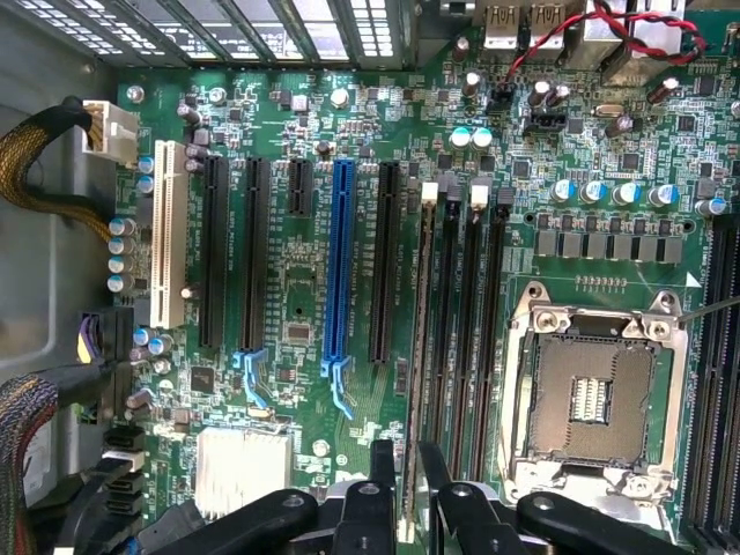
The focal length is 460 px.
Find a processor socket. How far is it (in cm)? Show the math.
Pixel: (590, 399)
Opposite edges: (501, 398), (680, 411)
Span in pixels = sqrt((680 - 501)^2 + (411 - 398)^2) = 179 px
True span: about 7.8 cm
Depth = focal length * true span / span in pixels = 460 * 7.8 / 179 = 20.0 cm
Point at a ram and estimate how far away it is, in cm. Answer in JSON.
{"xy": [414, 347], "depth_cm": 21.1}
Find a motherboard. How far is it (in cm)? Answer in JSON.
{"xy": [289, 312], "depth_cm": 21.8}
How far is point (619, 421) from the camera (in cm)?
20.2
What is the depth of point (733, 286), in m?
0.192
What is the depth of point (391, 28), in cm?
16.8
